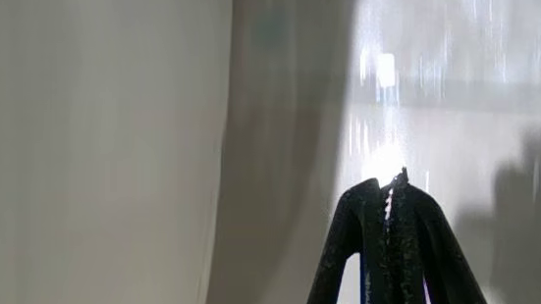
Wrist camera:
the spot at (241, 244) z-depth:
46.3 cm
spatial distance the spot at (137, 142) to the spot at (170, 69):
5.4 cm
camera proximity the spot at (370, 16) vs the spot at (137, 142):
the spot at (137, 142)
